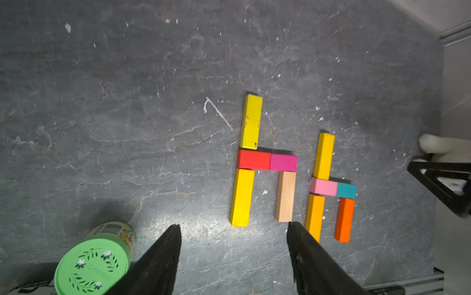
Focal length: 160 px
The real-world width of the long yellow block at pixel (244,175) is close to 32 millimeters.
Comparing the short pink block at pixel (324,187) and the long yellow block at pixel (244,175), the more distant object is the short pink block.
